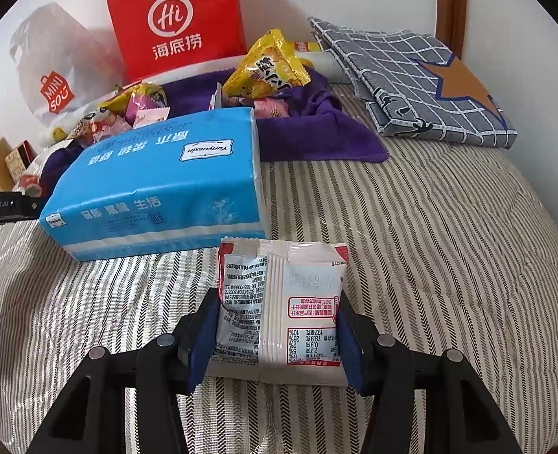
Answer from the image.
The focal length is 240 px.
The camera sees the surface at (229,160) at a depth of 0.112 m.
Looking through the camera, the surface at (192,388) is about 0.063 m away.
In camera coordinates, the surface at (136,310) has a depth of 0.121 m.
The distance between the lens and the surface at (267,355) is 0.090 m.
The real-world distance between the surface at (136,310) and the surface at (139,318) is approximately 0.006 m.
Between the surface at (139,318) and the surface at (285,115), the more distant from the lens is the surface at (285,115).
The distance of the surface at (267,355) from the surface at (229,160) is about 0.090 m.
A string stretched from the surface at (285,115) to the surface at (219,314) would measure 0.191 m.
